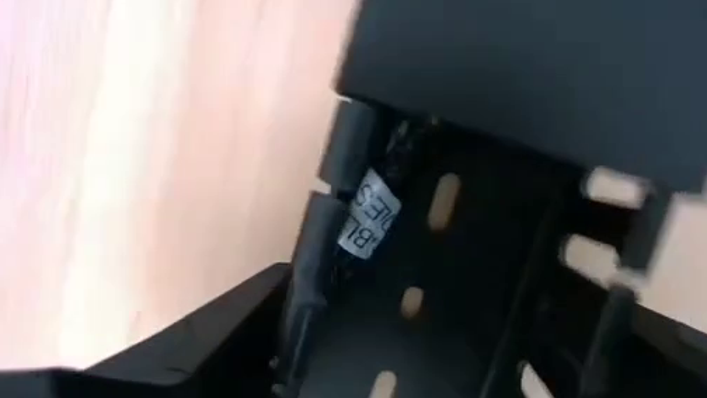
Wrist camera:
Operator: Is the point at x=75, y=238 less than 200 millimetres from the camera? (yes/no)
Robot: yes
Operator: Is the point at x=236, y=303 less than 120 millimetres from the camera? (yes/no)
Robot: yes
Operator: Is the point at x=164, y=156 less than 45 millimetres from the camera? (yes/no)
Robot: no
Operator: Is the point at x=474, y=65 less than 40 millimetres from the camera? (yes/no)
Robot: no
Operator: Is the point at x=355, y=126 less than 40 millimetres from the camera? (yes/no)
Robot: no
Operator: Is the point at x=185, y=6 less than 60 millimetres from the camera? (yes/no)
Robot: no
